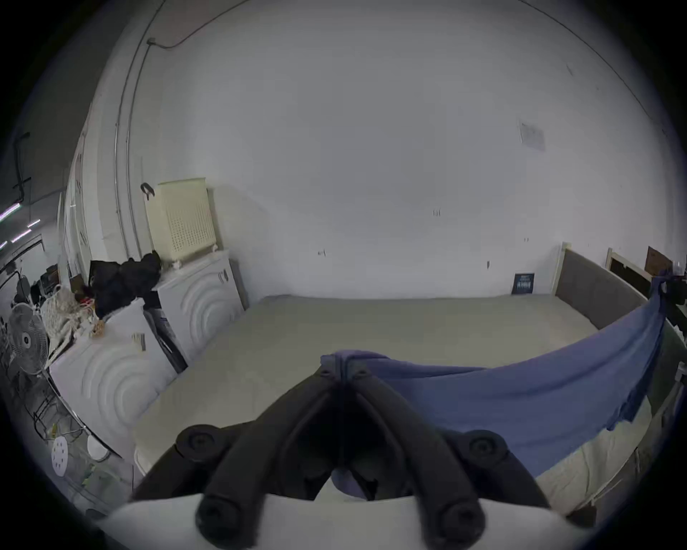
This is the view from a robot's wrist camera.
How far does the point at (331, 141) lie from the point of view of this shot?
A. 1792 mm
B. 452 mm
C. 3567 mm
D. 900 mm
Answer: D
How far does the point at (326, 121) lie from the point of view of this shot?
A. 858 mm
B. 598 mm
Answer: A
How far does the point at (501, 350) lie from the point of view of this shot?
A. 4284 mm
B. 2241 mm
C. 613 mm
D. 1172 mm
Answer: C
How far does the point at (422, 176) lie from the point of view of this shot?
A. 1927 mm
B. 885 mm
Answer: B
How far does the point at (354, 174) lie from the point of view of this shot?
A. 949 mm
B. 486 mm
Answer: A
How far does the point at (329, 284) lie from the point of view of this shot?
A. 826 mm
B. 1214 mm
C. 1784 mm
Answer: B
